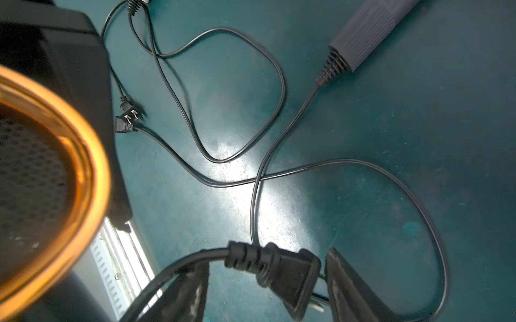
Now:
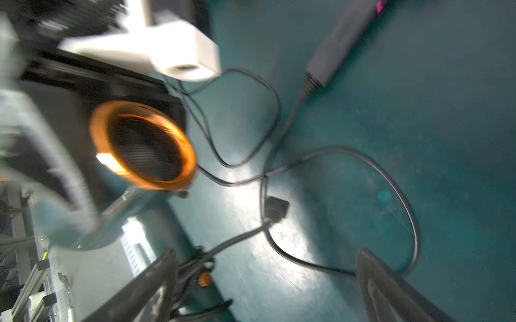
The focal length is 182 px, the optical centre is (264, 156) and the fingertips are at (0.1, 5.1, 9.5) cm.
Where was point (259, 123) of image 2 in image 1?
[257, 109]
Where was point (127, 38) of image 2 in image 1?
out of view
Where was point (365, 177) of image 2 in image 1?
[390, 201]
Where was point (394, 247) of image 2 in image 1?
[414, 290]
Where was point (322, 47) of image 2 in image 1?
[363, 11]
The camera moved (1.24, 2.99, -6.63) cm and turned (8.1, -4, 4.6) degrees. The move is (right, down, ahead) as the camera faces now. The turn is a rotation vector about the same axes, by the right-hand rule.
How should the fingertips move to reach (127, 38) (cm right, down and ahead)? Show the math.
Same point in image 1: out of view, so can't triangulate
Depth by eye ≈ 11.5 cm
Right of the camera ≈ -8.7 cm
Down from the camera ≈ -7.0 cm
Offset = (right, down, depth) − fingertips = (-8.7, -7.0, 11.5) − (0.1, 5.1, 9.5) = (-8.8, -12.1, 2.0) cm
Between the fingers? no
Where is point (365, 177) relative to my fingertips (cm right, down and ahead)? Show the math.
Same point in image 1: (390, 201)
Lens distortion: small
Without the rotation = (390, 201) rotated by (-8.1, 4, -4.6) degrees = (421, 221)
Parallax in x = 421 − 365 = 56 px
Pixels from centre = 421 − 264 = 157 px
Depth = (focal length × move right − pixels from centre × move ahead) ÷ parallax = (182 × 1.24 − 157 × (-6.63)) ÷ 56 = (225.68 − (-1040.91)) ÷ 56 = 1266.59 ÷ 56 = 22.6 cm
Right of the camera ≈ 12.5 cm
Down from the camera ≈ 2.4 cm
Offset = (right, down, depth) − fingertips = (12.5, 2.4, 22.6) − (0.1, 5.1, 9.5) = (12.4, -2.7, 13.1) cm
Between the fingers? no
